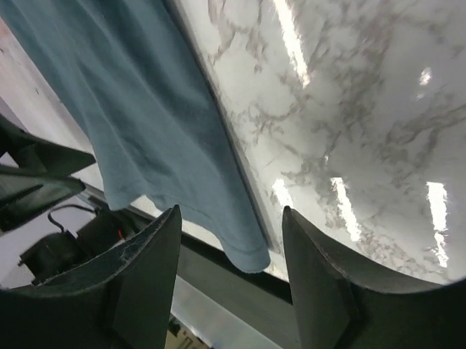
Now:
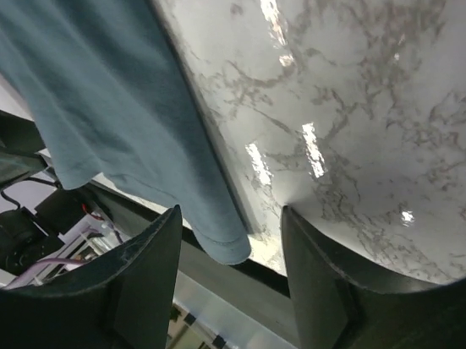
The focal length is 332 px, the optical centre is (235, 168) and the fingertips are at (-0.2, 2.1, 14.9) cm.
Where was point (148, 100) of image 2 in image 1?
[192, 131]
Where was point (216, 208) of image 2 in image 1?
[241, 219]
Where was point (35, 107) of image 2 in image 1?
[95, 139]
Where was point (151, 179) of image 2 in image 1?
[187, 198]
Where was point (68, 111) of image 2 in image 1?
[125, 140]
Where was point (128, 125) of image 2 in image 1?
[172, 152]
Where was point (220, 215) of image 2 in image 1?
[244, 226]
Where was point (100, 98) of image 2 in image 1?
[152, 131]
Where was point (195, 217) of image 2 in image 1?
[223, 229]
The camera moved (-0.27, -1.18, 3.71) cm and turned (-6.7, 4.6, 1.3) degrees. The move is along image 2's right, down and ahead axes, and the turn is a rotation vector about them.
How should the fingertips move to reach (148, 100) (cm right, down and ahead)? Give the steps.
Match in image 1: (192, 131)
Lens distortion: small, but there's too little parallax to triangulate reliably
Depth ≈ 12.9 cm
Right of the camera = (x - centre x) × depth / focal length = (148 - 235) × 12.9 / 332 = -3.4 cm
Down from the camera = (y - centre y) × depth / focal length = (100 - 168) × 12.9 / 332 = -2.6 cm
From the fingertips = (right, down, depth) - fingertips = (-3.4, -2.6, 12.9) - (-0.2, 2.1, 14.9) = (-3.2, -4.7, -2.0) cm
If I closed now, would that point be between the fingertips? no
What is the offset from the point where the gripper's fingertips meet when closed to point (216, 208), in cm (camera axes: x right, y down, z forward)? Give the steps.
Match in image 1: (241, 219)
Lens distortion: small
Without the rotation = (241, 219) rotated by (6.7, -4.6, -1.3) degrees = (215, 180)
Parallax in y = 180 - 208 = -28 px
Pixels from centre = 180 - 168 = 12 px
Depth = (focal length × move down - pixels from centre × move ahead) / parallax = (332 × (-1.18) - 12 × 3.71) / (-28) = (-391.76 - 44.52) / (-28) = -436.28 / (-28) = 15.6 cm
Right of the camera = (x - centre x) × depth / focal length = (216 - 235) × 15.6 / 332 = -0.9 cm
Down from the camera = (y - centre y) × depth / focal length = (208 - 168) × 15.6 / 332 = 1.9 cm
From the fingertips = (right, down, depth) - fingertips = (-0.9, 1.9, 15.6) - (-0.2, 2.1, 14.9) = (-0.7, -0.2, 0.7) cm
If I closed now, would that point be between the fingertips? maybe
